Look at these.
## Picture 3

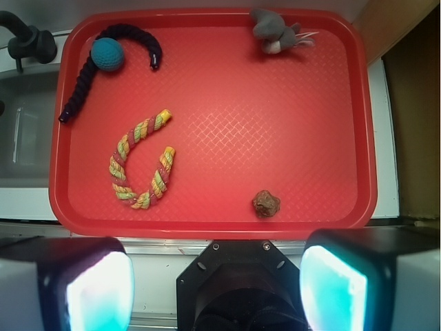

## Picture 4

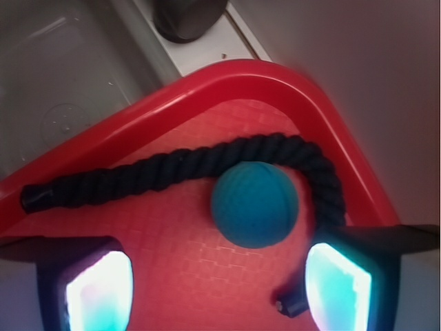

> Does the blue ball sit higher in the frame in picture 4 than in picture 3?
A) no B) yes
A) no
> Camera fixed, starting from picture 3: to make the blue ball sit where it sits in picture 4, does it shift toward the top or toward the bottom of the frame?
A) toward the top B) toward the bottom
B) toward the bottom
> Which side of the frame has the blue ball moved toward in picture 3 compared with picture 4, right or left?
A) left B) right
A) left
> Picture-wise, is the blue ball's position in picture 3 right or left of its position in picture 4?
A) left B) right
A) left
